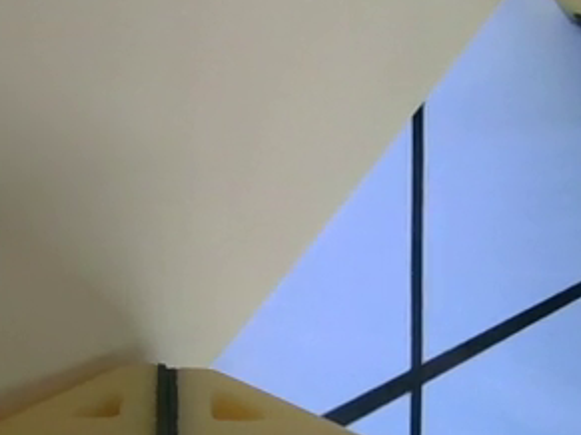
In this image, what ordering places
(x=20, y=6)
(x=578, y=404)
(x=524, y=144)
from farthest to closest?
(x=578, y=404), (x=524, y=144), (x=20, y=6)

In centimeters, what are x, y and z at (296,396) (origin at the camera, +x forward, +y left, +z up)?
(12.2, 0.0, -2.6)

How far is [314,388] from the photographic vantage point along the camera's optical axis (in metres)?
0.125

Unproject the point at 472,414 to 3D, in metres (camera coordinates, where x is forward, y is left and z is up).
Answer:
(0.167, -0.034, -0.038)

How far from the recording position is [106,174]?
8.9 cm

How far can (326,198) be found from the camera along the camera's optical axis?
0.122m

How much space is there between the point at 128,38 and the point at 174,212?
0.022 m

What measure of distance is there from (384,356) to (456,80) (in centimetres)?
5.0

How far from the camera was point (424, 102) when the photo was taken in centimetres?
14.0

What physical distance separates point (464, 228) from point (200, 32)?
0.252ft

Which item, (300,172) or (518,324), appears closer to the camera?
(300,172)

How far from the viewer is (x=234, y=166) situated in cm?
10.5

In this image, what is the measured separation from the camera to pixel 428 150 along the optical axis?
0.143m

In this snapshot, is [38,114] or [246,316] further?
[246,316]

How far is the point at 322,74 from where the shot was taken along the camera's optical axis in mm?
117

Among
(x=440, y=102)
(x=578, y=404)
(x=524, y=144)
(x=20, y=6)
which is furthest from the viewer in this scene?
(x=578, y=404)

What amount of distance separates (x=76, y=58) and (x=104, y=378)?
35 millimetres

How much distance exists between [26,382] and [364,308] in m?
0.063

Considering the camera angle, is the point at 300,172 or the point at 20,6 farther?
the point at 300,172

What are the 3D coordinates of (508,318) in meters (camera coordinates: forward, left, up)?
(0.175, -0.044, -0.020)

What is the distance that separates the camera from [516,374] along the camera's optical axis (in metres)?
0.181

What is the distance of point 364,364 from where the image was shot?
13.5cm

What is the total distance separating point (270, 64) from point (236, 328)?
0.036 meters
